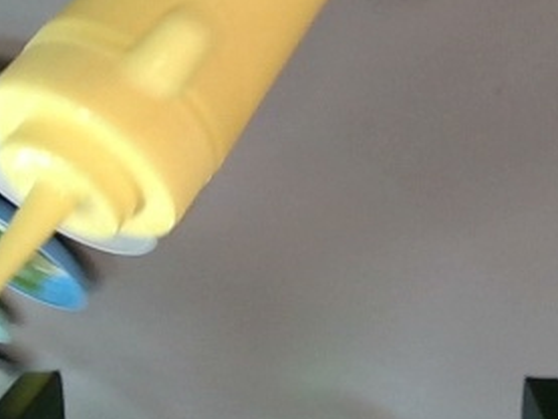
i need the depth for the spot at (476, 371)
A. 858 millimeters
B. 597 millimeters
B
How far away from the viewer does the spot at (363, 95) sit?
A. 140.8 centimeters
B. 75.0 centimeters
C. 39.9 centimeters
C
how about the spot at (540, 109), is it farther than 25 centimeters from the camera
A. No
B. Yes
B
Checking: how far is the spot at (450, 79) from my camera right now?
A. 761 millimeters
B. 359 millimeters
B
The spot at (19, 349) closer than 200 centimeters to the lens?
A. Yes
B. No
A
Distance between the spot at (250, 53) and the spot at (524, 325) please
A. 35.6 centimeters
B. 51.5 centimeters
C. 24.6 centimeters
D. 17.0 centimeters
A
